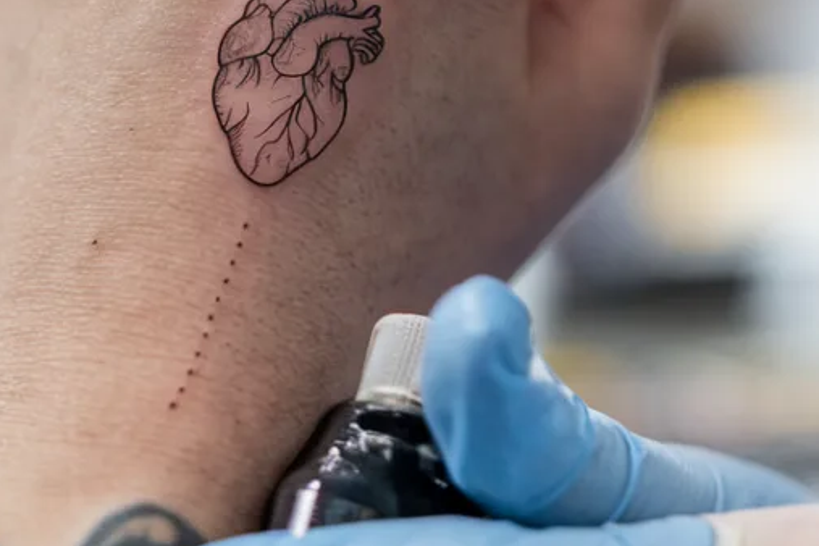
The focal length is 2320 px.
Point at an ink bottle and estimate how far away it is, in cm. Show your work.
Position in the image: (373, 446)
Edge pixels: (338, 525), (427, 322)
Span in pixels = sqrt((427 - 338)^2 + (525 - 322)^2) = 222 px
Physical span ≈ 3.6 cm
Distance = focal length * physical span / span in pixels = 2320 * 3.6 / 222 = 37.6 cm
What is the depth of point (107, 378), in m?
0.404
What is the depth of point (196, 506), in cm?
39.6
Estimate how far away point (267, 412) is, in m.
0.409
